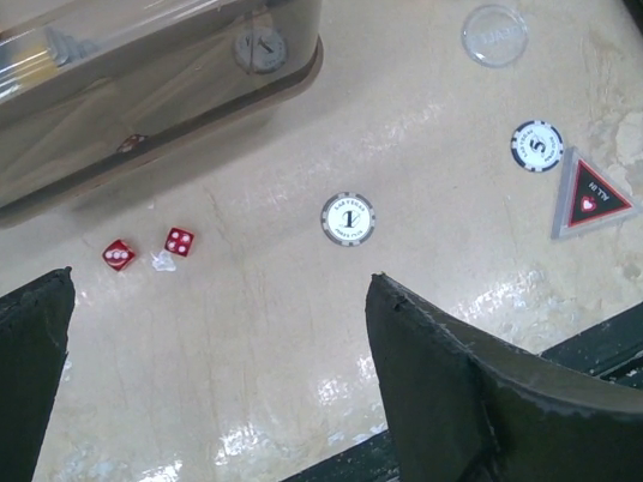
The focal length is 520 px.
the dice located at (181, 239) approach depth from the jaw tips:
14 cm
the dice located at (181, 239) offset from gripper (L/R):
left 4 cm
